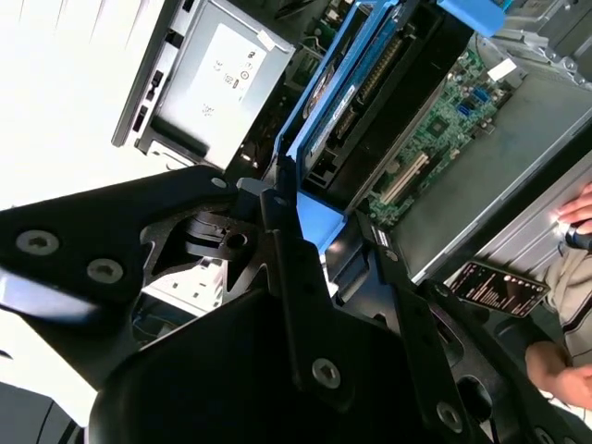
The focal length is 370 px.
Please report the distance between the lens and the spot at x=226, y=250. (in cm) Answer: 10.9 cm
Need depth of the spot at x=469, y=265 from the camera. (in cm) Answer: 58.2 cm
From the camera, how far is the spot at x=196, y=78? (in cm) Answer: 30.9 cm
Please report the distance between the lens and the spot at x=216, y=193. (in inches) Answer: 4.0 in
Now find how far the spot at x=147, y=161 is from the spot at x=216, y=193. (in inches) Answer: 10.4 in
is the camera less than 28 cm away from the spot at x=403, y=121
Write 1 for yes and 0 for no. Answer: 1
